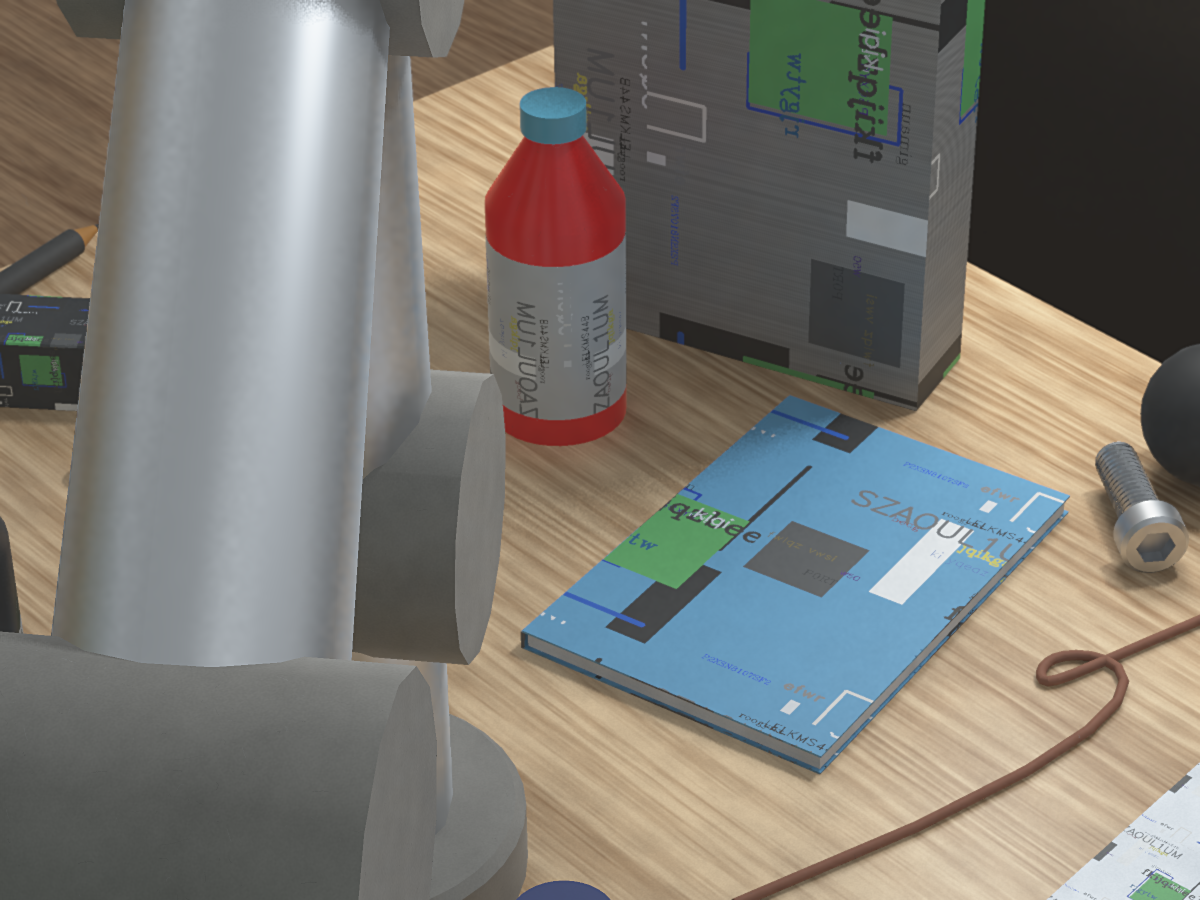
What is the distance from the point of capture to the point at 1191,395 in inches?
53.91

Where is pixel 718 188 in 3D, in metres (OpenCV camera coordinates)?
(0.056, -0.124, 1.451)

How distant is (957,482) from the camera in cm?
139.6

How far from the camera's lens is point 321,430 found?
81.9 cm

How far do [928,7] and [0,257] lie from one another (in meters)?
1.93

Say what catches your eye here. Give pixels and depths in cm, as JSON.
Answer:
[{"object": "bolt", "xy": [1140, 512], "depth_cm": 134.2}, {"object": "bottle", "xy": [557, 279], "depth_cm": 138.8}]

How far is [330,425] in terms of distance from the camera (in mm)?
823

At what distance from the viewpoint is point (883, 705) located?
127.9cm

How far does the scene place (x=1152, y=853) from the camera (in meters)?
1.20

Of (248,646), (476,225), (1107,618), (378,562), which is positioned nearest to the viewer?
(248,646)

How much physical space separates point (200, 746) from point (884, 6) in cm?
70.5

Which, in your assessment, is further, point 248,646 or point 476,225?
point 476,225

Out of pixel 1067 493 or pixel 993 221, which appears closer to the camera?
pixel 1067 493

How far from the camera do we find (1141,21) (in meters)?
1.71

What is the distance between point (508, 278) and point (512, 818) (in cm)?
31.6

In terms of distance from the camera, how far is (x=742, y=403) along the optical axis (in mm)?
1469

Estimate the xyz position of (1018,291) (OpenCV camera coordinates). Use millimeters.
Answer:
(213, -81, 1551)
